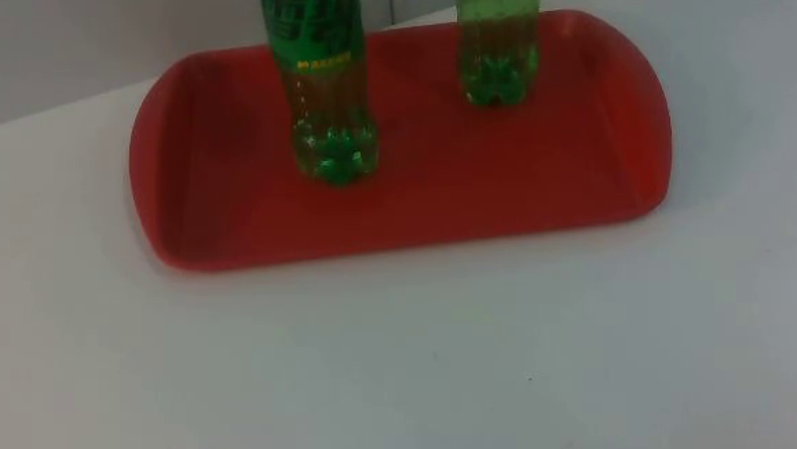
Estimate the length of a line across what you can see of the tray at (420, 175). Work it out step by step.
Real span ≈ 38.3 cm
Edge pixels: (130, 171), (667, 107)
Span in the image = √((667 - 130)² + (171 - 107)²) = 541 px
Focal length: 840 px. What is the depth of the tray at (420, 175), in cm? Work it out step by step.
Distance from the camera = focal length · real span / span in the image = 840 · 38.3 / 541 = 59.5 cm
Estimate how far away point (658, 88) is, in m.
0.622
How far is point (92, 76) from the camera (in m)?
0.700
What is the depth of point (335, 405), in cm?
49.2
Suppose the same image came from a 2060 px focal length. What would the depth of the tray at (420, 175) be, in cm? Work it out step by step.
Distance from the camera = focal length · real span / span in the image = 2060 · 38.3 / 541 = 145.8 cm
